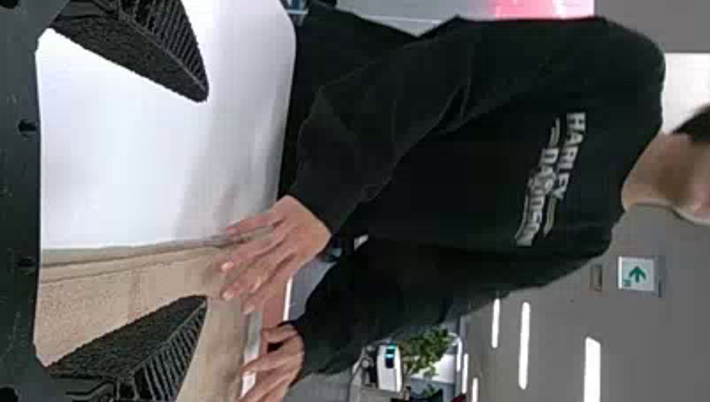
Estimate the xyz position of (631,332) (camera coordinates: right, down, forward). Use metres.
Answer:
(2.207, 1.048, 3.006)

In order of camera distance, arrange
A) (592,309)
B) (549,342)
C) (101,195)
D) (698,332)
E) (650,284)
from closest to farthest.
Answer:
1. (101,195)
2. (698,332)
3. (650,284)
4. (592,309)
5. (549,342)

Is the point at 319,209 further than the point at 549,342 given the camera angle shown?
No

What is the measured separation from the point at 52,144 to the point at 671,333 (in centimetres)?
337.0

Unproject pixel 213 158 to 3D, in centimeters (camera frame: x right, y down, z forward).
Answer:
(-15.3, -4.6, 41.7)

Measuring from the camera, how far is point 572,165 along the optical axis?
0.618 metres

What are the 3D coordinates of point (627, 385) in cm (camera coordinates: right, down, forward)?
(216.6, 146.4, 299.3)

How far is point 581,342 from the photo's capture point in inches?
153.54

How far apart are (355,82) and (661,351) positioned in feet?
10.556

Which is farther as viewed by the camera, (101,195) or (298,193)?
(298,193)

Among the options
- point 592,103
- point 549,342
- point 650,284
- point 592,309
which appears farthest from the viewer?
point 549,342

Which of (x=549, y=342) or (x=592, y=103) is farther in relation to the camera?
(x=549, y=342)

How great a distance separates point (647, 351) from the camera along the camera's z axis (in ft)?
9.118

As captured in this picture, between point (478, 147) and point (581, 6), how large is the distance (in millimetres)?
2100

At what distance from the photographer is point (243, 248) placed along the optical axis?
0.449m

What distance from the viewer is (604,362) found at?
3.376 m

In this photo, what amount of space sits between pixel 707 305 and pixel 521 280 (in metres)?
2.365

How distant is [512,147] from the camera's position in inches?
24.80

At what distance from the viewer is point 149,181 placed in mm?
325

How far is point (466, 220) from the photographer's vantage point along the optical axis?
66.4cm

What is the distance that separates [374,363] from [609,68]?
282.55 inches

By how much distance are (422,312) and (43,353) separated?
0.593 m

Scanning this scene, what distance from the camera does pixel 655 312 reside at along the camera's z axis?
269.8cm
